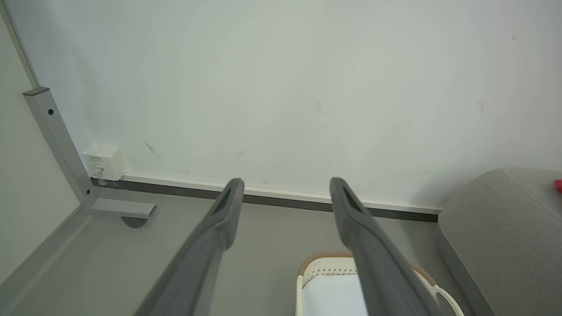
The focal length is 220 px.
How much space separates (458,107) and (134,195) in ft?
3.31

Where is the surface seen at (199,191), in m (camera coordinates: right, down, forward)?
(-0.276, 0.082, 0.723)

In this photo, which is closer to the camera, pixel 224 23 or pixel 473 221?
pixel 224 23

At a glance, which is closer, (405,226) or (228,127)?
(228,127)

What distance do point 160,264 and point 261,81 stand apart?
532mm

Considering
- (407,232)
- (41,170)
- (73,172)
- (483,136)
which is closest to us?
(41,170)

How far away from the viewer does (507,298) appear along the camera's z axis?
1.341 feet

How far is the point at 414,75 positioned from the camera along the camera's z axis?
50.8 cm

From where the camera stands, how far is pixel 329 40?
47.2 centimetres

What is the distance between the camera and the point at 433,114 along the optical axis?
0.56m

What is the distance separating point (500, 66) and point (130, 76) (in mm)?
908

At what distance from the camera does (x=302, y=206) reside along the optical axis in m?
0.76

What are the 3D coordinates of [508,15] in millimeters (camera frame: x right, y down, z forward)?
(497, -333, 426)

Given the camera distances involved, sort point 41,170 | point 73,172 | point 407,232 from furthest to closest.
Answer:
1. point 407,232
2. point 73,172
3. point 41,170

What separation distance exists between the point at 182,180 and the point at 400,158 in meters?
0.69

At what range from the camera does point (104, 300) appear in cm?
45.9

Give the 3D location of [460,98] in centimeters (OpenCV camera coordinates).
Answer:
(46.5, -17.7, 53.5)

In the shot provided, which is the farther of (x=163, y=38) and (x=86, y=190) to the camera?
(x=86, y=190)

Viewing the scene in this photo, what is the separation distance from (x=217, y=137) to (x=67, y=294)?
510 millimetres

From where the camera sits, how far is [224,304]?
0.49 m

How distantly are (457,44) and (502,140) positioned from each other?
0.35 m

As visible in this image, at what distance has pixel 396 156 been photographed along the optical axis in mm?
640

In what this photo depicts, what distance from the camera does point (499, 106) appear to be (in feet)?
1.77
